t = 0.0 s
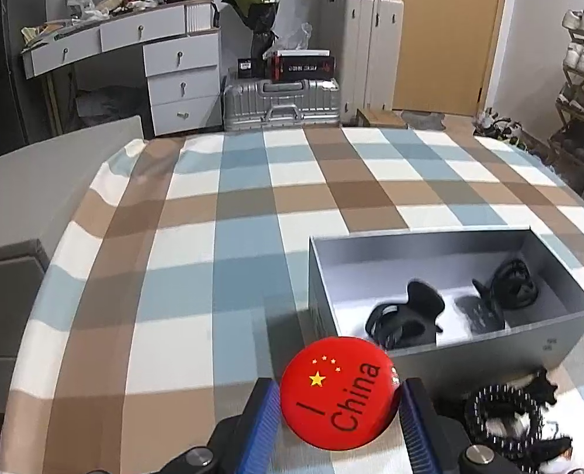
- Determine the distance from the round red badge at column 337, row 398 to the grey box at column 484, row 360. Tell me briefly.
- Approximately 11.4 cm.
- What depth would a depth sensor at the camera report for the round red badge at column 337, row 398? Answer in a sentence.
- I'd say 11.0 cm.
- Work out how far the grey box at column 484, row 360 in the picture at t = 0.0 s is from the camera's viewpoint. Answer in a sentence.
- The grey box at column 484, row 360 in the picture at t = 0.0 s sits about 17.4 cm away.
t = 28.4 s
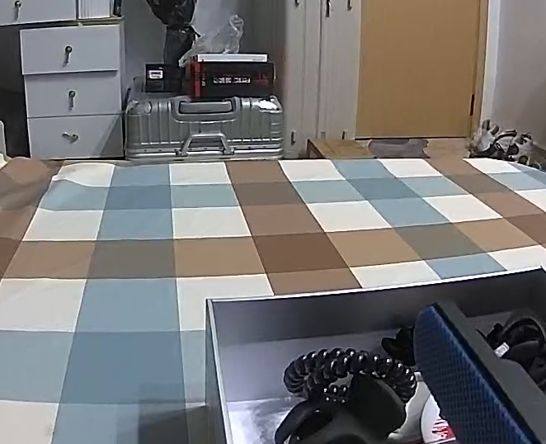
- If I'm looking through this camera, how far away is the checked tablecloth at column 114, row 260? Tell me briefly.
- About 37.0 cm.
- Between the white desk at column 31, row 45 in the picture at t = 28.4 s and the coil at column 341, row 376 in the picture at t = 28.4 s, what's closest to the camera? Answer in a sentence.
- It looks like the coil is nearer.
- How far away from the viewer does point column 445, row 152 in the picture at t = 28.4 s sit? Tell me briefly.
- 223.2 cm from the camera.
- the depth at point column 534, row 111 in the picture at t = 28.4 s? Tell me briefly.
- Somewhere near 213.5 cm.
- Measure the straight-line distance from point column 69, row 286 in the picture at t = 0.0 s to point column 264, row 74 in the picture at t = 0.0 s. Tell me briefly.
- roughly 137.0 cm
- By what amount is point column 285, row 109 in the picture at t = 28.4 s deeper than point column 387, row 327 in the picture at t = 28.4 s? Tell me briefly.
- Estimated 147.5 cm.
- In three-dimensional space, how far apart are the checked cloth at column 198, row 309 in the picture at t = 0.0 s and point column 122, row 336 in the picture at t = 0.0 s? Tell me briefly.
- About 6.5 cm, straight-line.
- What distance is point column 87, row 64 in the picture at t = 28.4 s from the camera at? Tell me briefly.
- 153.9 cm.
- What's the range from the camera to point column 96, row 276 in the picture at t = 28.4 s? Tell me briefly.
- Roughly 34.7 cm.
